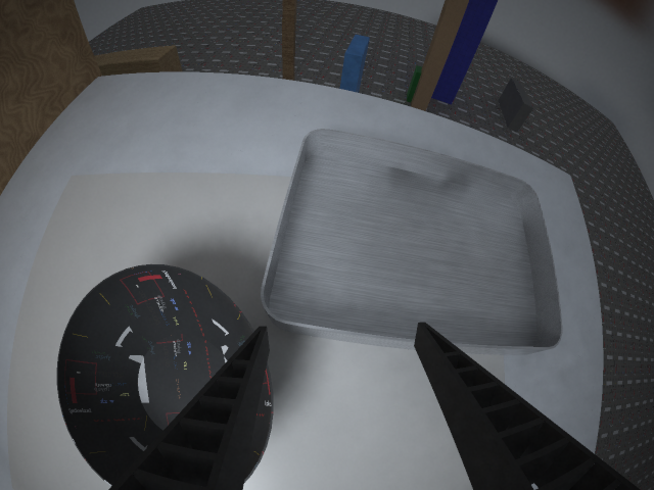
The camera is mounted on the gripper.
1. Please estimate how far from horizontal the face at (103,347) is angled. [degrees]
60
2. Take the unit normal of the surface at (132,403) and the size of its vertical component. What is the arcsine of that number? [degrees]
41
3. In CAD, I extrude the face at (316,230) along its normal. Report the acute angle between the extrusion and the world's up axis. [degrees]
0
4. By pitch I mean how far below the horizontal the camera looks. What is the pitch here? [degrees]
63
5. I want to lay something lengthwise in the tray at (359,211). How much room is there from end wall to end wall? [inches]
11
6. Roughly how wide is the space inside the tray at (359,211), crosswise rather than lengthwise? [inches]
8
